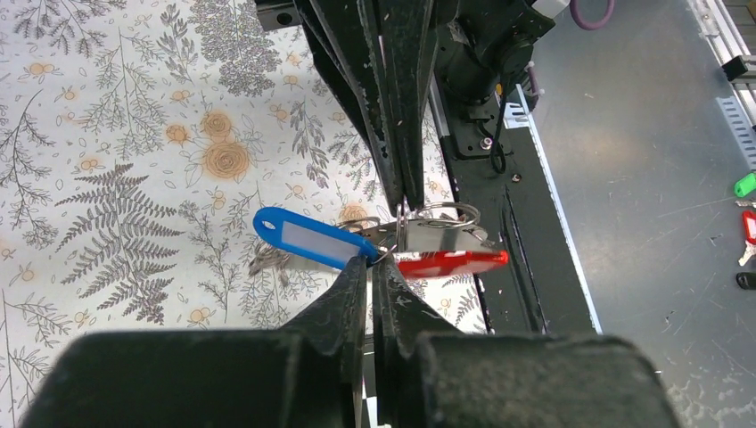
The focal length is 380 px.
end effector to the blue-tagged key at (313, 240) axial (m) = 0.01
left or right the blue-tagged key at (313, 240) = left
